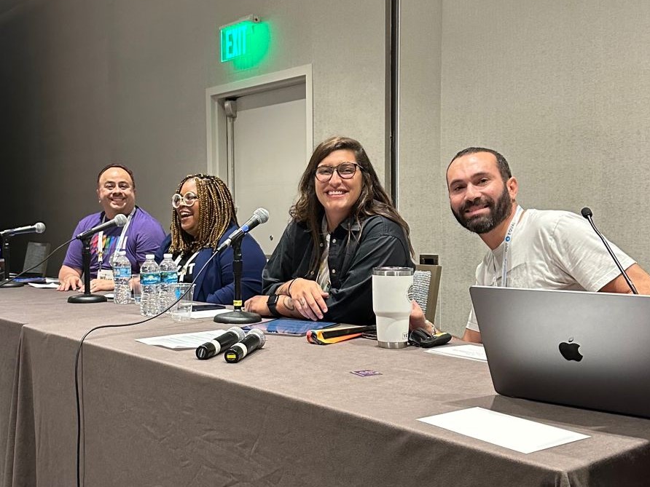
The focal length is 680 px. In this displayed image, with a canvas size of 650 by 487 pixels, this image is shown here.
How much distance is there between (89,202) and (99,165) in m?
0.33

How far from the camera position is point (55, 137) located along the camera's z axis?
5.78m

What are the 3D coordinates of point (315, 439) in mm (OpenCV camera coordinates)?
(-15, 285, 991)

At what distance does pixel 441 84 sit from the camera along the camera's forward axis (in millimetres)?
3241

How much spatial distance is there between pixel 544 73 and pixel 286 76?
145 centimetres

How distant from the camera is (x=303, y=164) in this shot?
12.6 feet

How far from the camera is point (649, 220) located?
255 cm

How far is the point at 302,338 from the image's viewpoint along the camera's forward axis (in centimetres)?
160

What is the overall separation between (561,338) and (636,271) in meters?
0.85

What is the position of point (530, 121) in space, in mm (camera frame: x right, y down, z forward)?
(849, -506, 2880)

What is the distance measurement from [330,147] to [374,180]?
0.54ft

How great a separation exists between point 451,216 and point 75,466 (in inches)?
87.0

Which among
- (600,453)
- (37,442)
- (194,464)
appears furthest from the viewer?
(37,442)

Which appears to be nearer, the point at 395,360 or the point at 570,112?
the point at 395,360

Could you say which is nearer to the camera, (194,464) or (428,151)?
(194,464)

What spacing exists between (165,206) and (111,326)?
2.88m

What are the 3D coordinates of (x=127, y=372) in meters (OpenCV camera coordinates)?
(-0.41, 0.27, 1.38)

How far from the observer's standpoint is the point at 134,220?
3269 mm

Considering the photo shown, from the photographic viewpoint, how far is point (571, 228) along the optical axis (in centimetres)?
176

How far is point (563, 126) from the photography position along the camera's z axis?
9.11 ft

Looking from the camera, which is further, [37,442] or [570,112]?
[570,112]

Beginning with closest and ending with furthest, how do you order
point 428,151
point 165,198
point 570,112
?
1. point 570,112
2. point 428,151
3. point 165,198

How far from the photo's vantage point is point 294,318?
6.31ft
